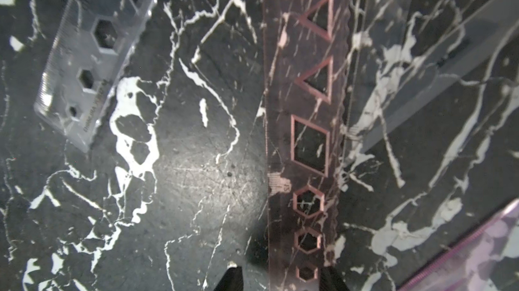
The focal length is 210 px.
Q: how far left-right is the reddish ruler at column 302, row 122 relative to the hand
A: 0.3 centimeters right
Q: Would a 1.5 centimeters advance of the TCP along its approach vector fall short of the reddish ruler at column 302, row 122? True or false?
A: true
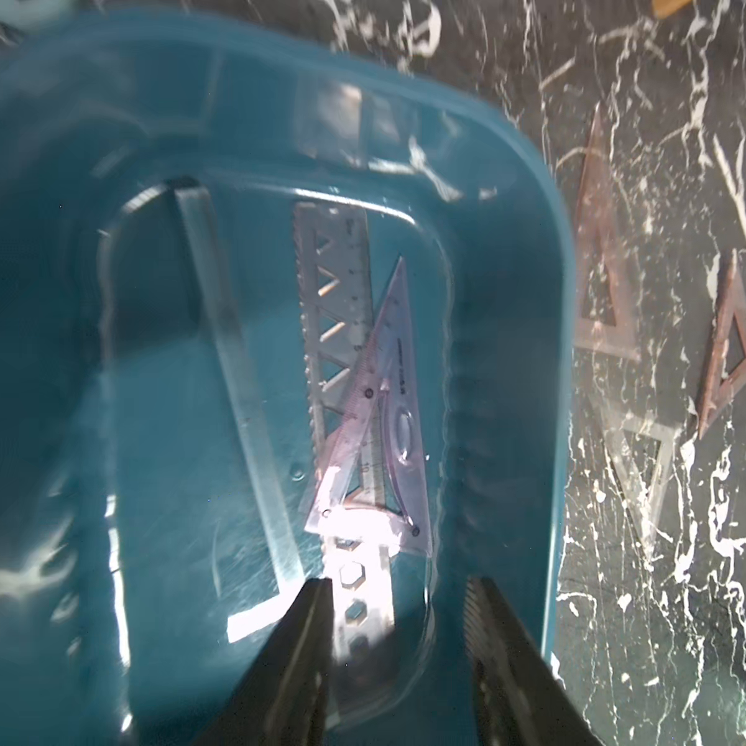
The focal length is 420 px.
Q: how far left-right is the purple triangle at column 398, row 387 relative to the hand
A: 0.2 centimeters left
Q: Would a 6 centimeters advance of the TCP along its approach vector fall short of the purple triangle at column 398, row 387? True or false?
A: true
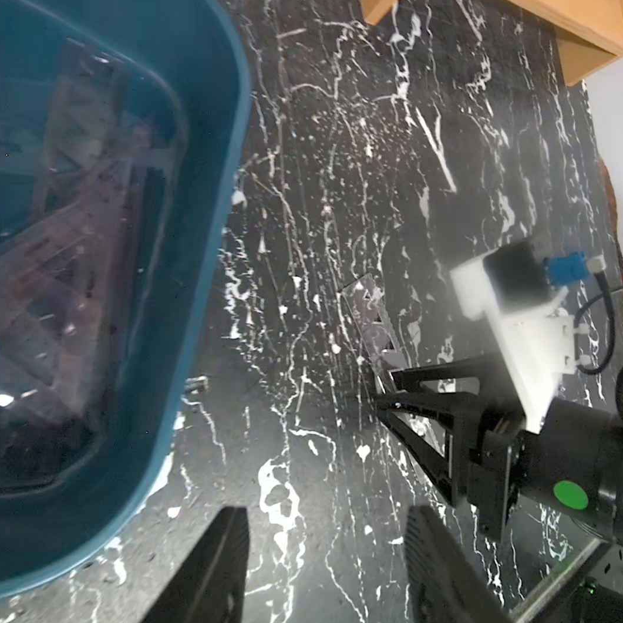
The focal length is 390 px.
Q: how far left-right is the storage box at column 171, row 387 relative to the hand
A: 6.4 centimeters left
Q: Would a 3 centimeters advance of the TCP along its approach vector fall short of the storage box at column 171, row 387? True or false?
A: true
